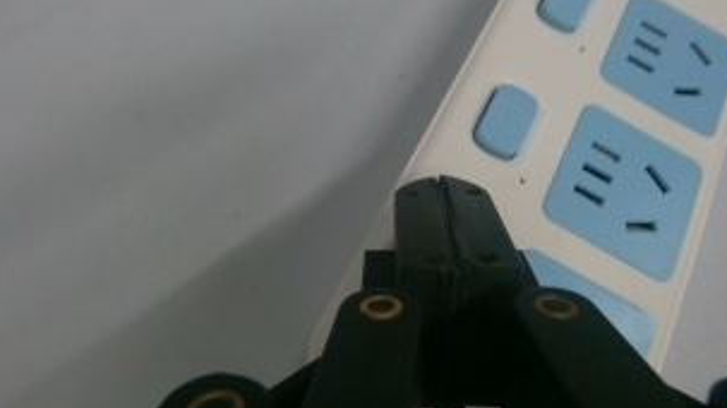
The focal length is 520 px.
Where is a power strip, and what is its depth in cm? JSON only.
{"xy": [584, 123], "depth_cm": 12.9}
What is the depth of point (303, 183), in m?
0.143
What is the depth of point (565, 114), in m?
0.129
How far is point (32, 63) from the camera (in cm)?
14.1
